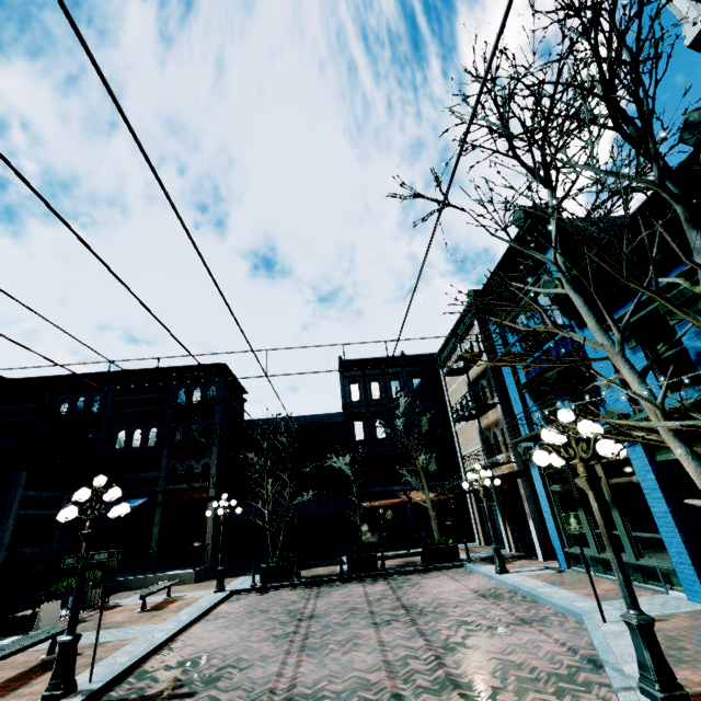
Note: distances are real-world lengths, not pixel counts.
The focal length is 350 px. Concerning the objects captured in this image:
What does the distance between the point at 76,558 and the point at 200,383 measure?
17.7 meters

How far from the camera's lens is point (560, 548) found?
12.1 metres

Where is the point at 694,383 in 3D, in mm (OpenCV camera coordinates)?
(7509, 728, 7641)

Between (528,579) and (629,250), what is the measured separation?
1099 centimetres

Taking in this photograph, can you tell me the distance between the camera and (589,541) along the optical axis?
1088cm

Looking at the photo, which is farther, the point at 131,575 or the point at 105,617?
the point at 131,575

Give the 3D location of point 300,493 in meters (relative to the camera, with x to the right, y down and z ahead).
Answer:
(-3.31, 9.51, 23.31)

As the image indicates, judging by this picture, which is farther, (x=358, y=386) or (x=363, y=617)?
(x=358, y=386)

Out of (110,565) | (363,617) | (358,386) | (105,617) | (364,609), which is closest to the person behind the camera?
(110,565)

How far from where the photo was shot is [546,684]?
17.3 ft

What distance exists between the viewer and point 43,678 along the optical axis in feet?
23.5

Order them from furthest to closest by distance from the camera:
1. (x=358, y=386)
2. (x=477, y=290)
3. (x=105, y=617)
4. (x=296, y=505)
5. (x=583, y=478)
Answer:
(x=358, y=386)
(x=296, y=505)
(x=477, y=290)
(x=105, y=617)
(x=583, y=478)

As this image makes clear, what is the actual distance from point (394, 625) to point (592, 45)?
11.5 m

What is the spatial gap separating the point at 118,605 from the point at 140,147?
1761 centimetres

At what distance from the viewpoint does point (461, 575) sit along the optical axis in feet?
43.8

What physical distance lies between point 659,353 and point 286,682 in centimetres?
816

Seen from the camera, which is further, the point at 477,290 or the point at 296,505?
the point at 296,505

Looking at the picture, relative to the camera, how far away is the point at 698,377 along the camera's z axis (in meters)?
7.56

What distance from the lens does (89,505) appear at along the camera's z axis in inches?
287

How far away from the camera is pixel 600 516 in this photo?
5184 mm

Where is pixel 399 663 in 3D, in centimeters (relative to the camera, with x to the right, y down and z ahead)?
(90, 577, 647)

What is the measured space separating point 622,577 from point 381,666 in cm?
443

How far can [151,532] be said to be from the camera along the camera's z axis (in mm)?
19984
